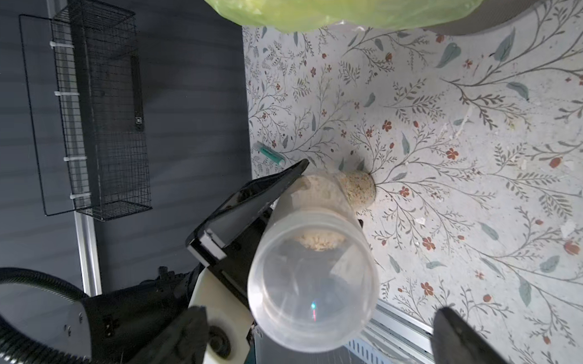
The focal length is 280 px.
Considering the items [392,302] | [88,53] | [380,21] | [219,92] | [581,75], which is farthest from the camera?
[219,92]

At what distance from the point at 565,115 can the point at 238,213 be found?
310 millimetres

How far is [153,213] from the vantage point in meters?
0.735

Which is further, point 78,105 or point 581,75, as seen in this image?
point 78,105

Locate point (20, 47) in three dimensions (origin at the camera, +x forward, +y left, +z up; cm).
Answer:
(57.1, 50.3, 23.8)

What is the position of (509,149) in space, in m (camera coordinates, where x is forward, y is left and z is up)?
(0.281, -0.239, 0.033)

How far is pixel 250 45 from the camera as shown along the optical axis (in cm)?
71.5

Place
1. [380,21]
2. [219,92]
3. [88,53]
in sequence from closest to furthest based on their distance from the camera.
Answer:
1. [380,21]
2. [88,53]
3. [219,92]

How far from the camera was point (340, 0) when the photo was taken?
0.122 m

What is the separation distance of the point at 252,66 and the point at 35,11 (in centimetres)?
41.6

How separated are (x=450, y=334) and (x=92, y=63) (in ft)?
2.468

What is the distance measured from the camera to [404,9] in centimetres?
13.6

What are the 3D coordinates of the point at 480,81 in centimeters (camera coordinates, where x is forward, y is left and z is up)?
(29.3, -21.6, 10.8)

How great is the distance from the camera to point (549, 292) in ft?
0.890

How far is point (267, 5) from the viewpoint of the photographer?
5.30 inches

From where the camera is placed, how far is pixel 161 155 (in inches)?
28.66

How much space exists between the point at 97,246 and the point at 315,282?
71.8cm

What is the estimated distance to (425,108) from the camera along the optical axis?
354mm

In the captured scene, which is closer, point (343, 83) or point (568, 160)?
point (568, 160)

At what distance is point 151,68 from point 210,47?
0.158m

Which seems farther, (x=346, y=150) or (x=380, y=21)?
(x=346, y=150)

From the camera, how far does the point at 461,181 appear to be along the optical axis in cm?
32.9

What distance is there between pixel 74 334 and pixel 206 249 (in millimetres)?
106
